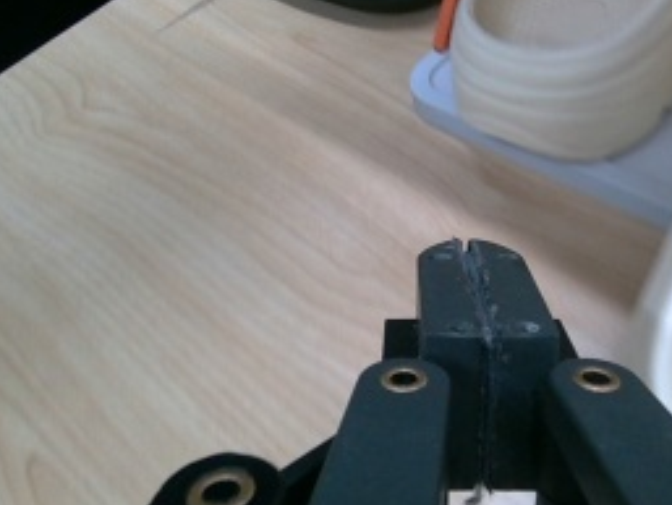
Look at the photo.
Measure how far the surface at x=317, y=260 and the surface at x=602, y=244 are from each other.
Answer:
~11.2 cm
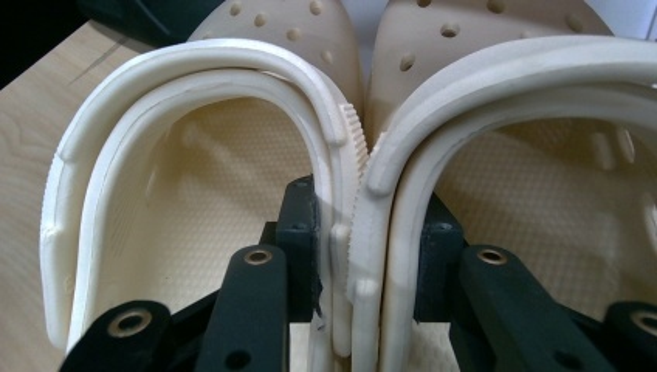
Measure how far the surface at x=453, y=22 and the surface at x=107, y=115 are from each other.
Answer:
~11.1 cm
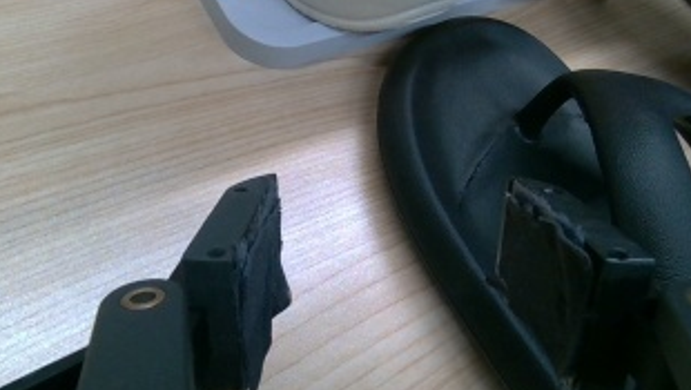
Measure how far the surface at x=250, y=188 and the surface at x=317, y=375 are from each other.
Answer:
~7.6 cm
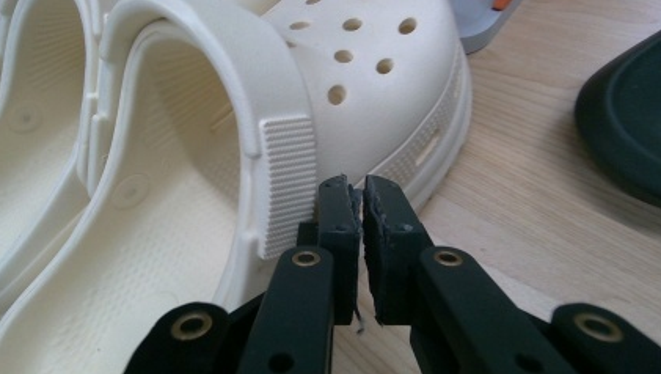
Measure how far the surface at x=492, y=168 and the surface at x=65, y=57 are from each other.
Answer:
~22.6 cm
